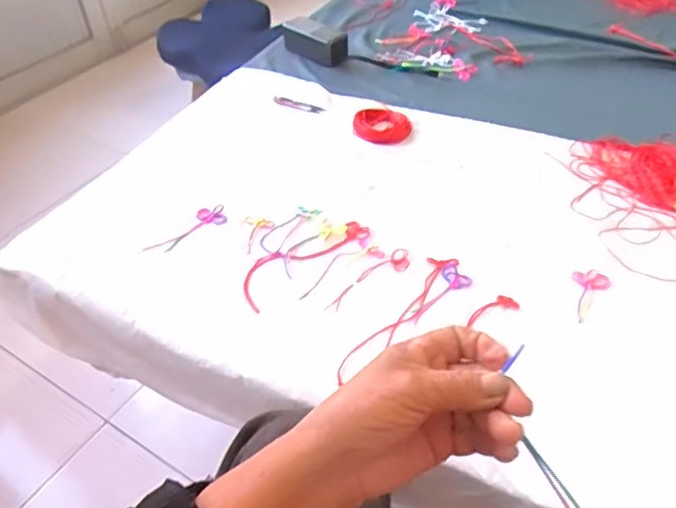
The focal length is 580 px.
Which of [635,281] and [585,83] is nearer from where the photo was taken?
[635,281]

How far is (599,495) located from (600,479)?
17 millimetres

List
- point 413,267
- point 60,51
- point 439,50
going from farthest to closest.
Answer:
point 60,51
point 439,50
point 413,267

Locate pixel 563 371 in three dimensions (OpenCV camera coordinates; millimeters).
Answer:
(229, 119, 591)

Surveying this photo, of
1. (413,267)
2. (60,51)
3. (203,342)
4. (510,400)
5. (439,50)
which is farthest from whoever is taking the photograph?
(60,51)

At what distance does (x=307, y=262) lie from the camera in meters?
0.721

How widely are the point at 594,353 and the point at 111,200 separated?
645mm

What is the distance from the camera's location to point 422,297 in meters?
0.674

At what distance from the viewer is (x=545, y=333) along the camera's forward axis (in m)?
0.629

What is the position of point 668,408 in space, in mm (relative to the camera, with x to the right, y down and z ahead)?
(322, 151, 566)

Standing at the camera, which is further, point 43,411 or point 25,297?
point 43,411

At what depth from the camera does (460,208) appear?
2.545 ft

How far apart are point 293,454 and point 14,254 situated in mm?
605

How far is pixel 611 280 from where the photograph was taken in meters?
0.674

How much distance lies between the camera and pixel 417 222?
762 millimetres

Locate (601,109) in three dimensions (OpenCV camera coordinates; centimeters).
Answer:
(45.7, -25.1, 100.8)

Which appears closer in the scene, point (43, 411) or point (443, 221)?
point (443, 221)

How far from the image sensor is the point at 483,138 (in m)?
0.907

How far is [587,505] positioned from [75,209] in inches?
28.27

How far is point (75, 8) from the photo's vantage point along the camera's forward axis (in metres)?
2.146

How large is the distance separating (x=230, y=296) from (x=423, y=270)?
0.233 metres

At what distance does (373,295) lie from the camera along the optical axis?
67.9 centimetres

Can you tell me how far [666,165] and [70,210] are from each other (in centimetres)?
83.8
